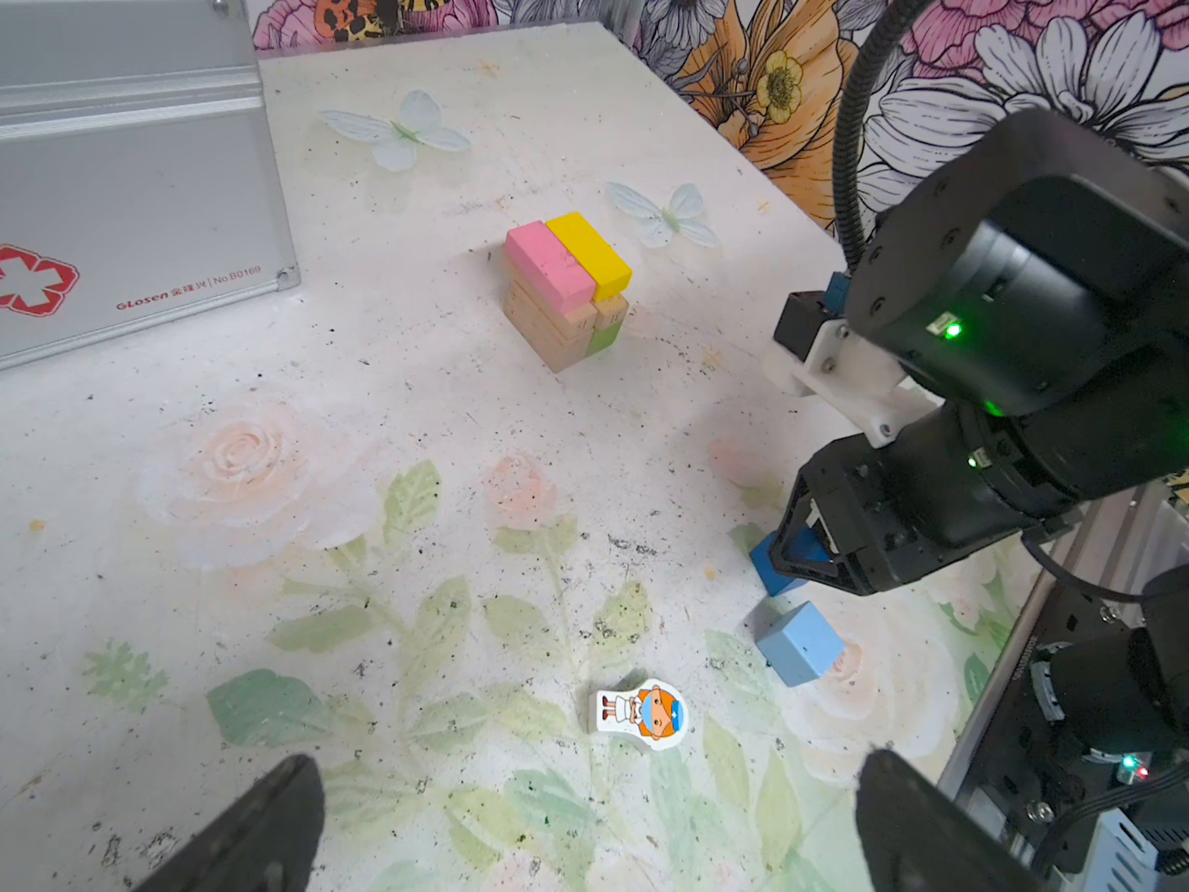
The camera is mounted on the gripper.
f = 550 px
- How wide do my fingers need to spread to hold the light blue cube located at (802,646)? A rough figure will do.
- The estimated width of the light blue cube located at (802,646) is 4 cm.
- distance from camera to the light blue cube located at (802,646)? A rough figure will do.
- Seen from the camera, the light blue cube located at (802,646) lies at a depth of 31 cm.
